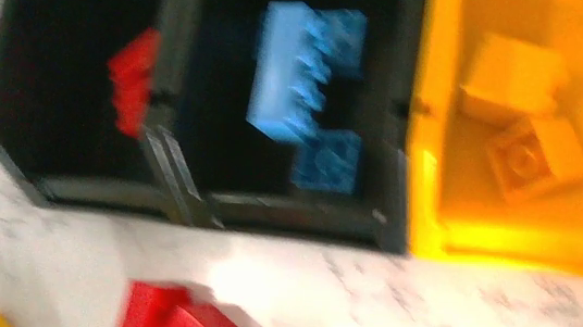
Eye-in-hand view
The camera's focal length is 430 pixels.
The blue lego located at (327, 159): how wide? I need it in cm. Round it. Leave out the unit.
4
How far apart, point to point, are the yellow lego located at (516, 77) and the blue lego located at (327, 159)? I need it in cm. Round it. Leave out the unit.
11
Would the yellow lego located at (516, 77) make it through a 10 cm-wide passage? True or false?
True
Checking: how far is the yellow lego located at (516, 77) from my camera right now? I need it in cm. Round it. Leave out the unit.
21
